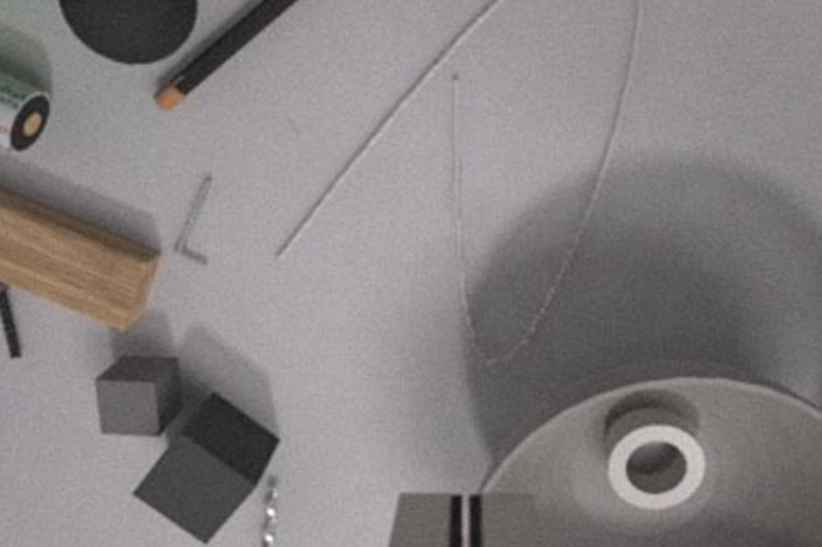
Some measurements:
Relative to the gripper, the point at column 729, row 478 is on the right.
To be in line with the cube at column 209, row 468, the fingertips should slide 12.8 centimetres left.
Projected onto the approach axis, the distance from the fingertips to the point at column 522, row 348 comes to 26.8 centimetres.
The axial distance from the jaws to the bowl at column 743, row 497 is 25.5 centimetres.
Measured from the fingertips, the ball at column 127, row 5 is 27.5 centimetres away.
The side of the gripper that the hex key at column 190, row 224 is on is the left.
